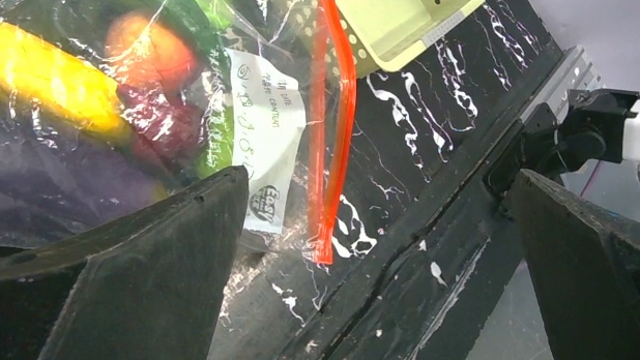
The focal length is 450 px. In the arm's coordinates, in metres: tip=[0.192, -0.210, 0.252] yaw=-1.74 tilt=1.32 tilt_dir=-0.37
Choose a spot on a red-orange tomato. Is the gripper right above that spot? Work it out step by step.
Red-orange tomato: pixel (150, 57)
Where the gripper would land: (183, 242)
Offset right in the picture ~ -0.054 m
Offset up in the picture ~ 0.106 m
Picture right, in the arm's axes = (cos(yaw), sin(yaw)) = (cos(-1.74), sin(-1.74)) = (-0.168, -0.986)
Picture up, in the arm's axes = (-sin(yaw), cos(yaw)) = (0.986, -0.168)
Move = offset right * picture right + offset up * picture up = -0.054 * (-0.168, -0.986) + 0.106 * (0.986, -0.168) = (0.114, 0.035) m
Goal = tip + move = (0.192, -0.210) + (0.114, 0.035) = (0.306, -0.175) m
Length of the move = sqrt(0.114**2 + 0.035**2) = 0.119 m
Lined up (within 0.02 m)? 0.119 >= 0.02, so no
